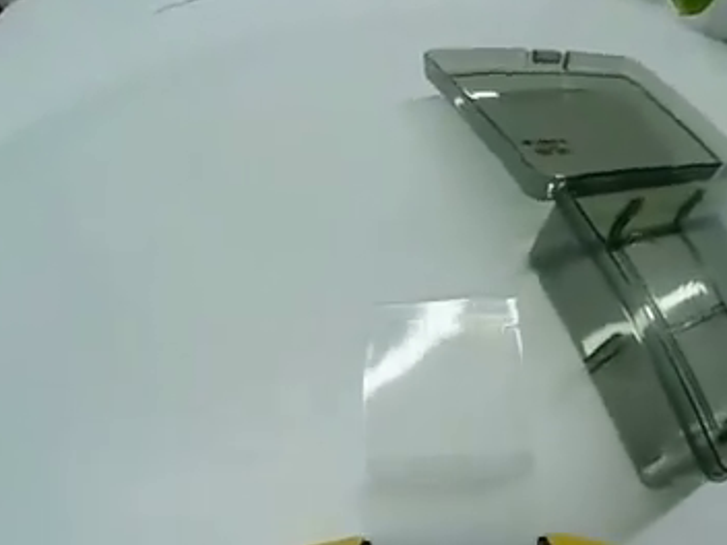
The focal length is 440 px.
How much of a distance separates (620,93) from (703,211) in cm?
9.3

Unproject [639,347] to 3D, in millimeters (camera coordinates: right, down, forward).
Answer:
(86, 21, 115)

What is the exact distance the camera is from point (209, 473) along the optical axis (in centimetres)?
13.4

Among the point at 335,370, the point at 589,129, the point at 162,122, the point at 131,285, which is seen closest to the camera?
the point at 335,370

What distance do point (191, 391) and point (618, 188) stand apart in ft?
0.622

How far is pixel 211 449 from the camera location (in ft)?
0.454

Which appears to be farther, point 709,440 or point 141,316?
point 141,316

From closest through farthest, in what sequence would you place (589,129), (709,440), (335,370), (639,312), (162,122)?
1. (709,440)
2. (639,312)
3. (335,370)
4. (589,129)
5. (162,122)

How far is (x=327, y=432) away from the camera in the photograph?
142 mm

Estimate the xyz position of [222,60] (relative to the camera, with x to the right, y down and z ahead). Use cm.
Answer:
(-10.5, -15.1, 27.1)

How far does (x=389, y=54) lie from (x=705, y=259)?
235mm

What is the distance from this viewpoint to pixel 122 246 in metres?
0.186

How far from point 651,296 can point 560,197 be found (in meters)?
0.079

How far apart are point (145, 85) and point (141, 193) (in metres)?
0.117

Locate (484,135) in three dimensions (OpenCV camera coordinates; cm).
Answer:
(5.2, -6.4, 18.6)

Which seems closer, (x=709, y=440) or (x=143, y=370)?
(x=709, y=440)

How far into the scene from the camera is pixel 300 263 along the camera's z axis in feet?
0.587

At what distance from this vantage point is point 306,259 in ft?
0.590

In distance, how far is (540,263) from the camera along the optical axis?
0.170 metres

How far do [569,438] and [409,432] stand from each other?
0.060 metres

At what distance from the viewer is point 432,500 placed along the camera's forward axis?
0.129 metres

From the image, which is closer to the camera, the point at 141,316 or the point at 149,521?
the point at 149,521

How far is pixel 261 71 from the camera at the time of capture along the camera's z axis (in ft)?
0.855
